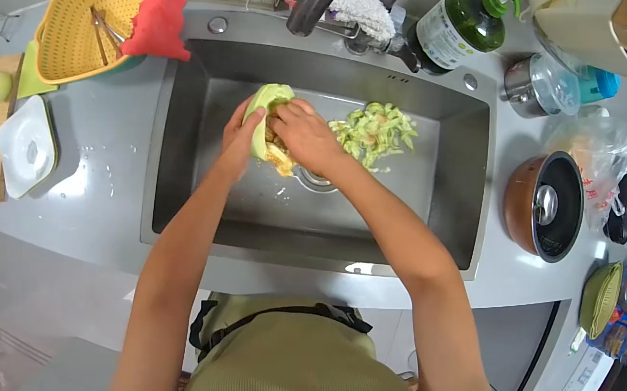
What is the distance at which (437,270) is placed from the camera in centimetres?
31.2

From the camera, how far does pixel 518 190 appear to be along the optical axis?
488 millimetres

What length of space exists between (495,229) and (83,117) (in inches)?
34.50

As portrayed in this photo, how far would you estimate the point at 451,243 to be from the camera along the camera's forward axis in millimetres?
626

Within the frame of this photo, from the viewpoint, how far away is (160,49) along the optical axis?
1.209 ft

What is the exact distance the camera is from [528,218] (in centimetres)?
46.1

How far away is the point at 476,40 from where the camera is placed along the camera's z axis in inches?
13.70

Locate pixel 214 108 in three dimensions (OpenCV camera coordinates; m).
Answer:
(-0.270, -0.242, 0.761)

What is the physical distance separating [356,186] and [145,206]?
355 millimetres

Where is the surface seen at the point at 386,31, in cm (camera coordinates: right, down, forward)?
(10.2, -21.6, 34.0)

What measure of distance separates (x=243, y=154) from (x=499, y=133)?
20.98 inches

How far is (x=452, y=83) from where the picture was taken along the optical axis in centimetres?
53.1

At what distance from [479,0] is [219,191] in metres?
0.480

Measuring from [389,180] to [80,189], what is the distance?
2.288 ft

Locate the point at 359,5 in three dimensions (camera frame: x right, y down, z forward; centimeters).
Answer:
(6.5, -24.5, 32.2)

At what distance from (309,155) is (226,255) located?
0.757 ft

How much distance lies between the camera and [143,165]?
452mm

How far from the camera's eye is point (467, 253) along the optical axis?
1.845 ft
